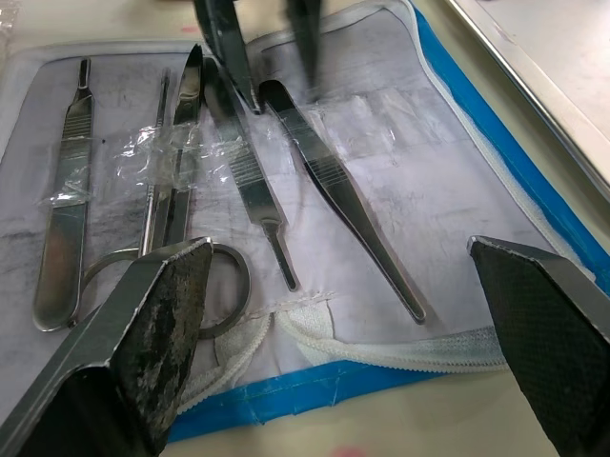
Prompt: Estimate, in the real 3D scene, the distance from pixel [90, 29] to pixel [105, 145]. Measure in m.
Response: Roughly 0.088 m.

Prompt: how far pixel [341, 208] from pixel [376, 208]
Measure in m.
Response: About 0.011 m.

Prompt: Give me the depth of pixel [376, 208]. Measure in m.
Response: The camera is 0.114 m from pixel [376, 208].

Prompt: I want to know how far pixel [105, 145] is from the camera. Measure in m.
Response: Pixel [105, 145] sits about 0.128 m away.

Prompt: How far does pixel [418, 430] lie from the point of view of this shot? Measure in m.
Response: Depth: 0.084 m.

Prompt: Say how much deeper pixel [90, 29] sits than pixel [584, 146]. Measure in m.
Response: 0.056 m behind.

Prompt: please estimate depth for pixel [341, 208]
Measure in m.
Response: About 0.113 m from the camera.

